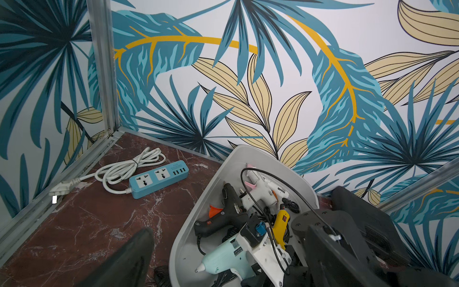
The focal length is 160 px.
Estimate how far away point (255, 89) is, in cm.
49.0
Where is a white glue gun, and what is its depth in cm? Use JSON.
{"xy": [266, 191], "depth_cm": 54.2}
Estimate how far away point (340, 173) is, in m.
0.670
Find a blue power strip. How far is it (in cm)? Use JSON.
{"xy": [145, 182], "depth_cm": 42.9}
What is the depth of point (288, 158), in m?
0.639
